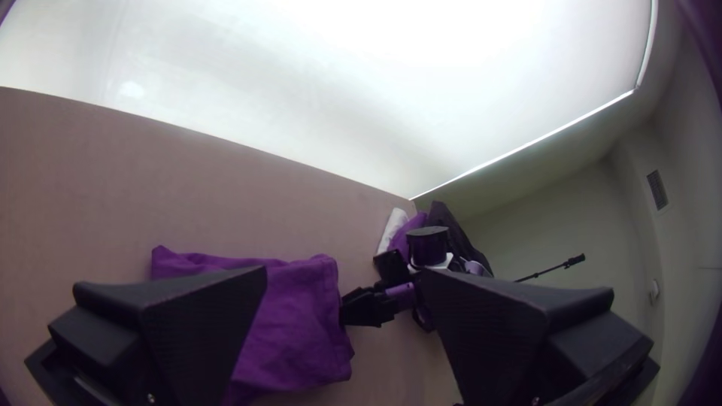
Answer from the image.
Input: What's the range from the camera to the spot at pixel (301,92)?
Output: I'd estimate 50.2 centimetres.
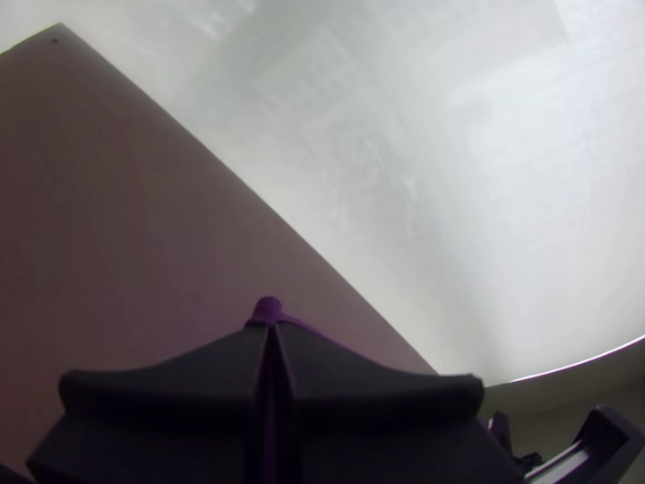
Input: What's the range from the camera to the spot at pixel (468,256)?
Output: I'd estimate 52.0 centimetres.
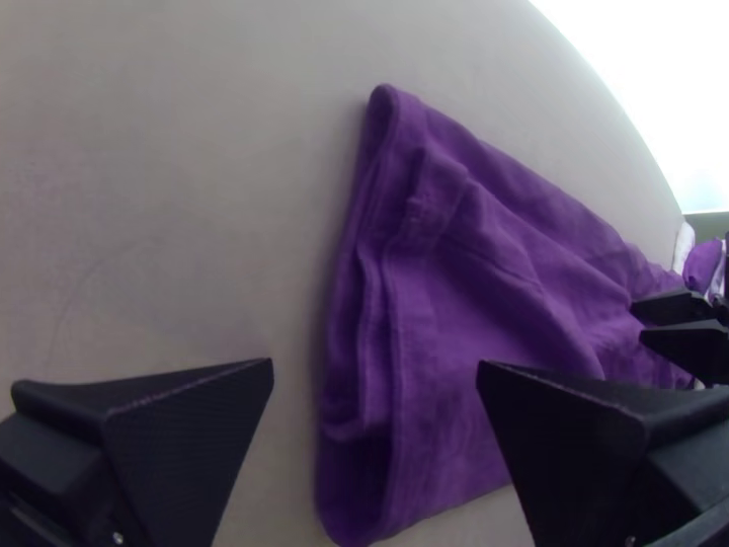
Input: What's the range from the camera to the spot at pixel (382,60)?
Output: I'd estimate 14.3 centimetres.
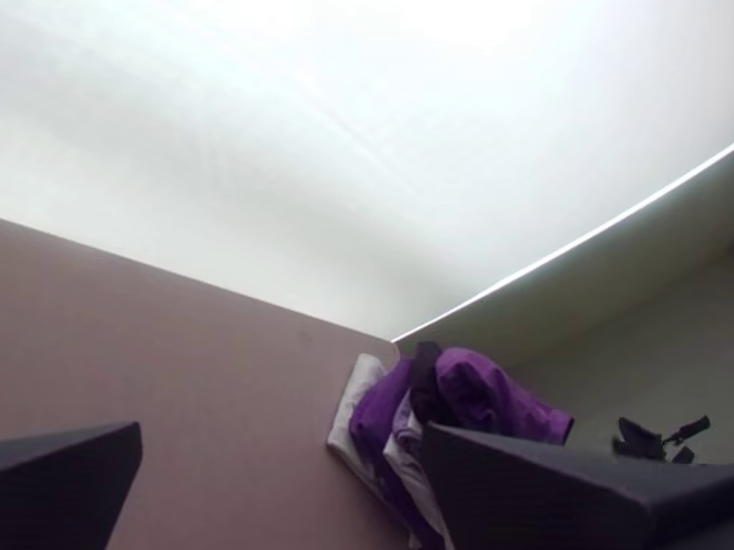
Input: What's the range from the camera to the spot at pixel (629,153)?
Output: I'd estimate 85.0 centimetres.
